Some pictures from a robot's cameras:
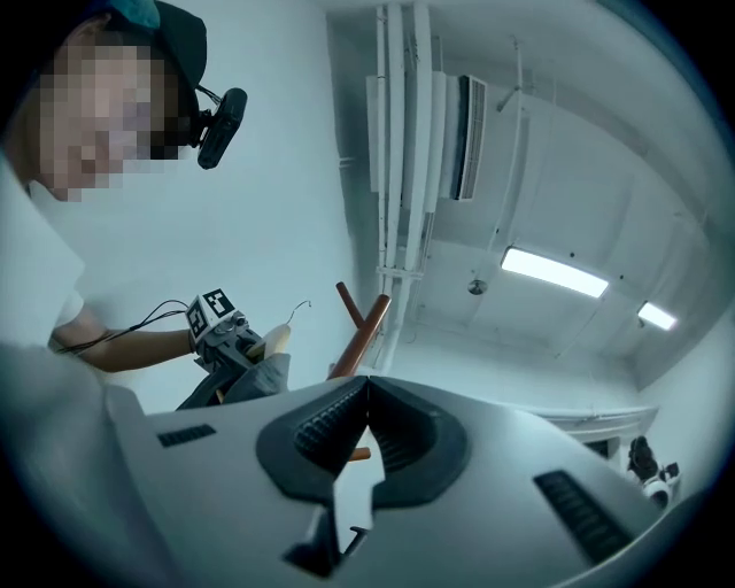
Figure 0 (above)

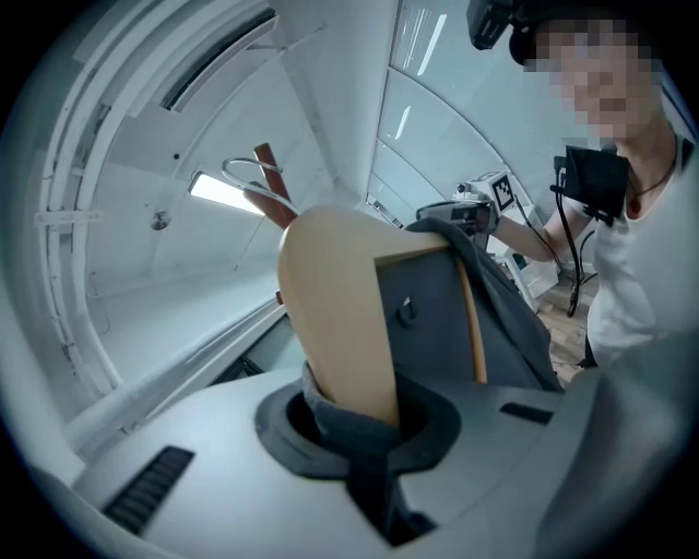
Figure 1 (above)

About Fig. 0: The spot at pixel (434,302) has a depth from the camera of 7 feet.
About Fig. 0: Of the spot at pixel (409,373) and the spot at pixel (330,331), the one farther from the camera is the spot at pixel (409,373).
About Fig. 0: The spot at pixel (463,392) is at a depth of 5 feet.
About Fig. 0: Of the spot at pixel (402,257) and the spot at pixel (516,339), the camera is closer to the spot at pixel (402,257).
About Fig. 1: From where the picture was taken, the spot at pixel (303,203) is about 12 feet away.
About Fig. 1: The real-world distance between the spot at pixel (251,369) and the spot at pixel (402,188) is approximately 12 feet.
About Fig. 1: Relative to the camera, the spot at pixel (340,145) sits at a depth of 8 feet.
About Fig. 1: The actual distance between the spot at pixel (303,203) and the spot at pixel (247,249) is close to 6 feet.
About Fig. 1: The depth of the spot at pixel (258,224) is 8 feet.
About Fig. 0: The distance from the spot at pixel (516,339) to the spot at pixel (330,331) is 8 feet.
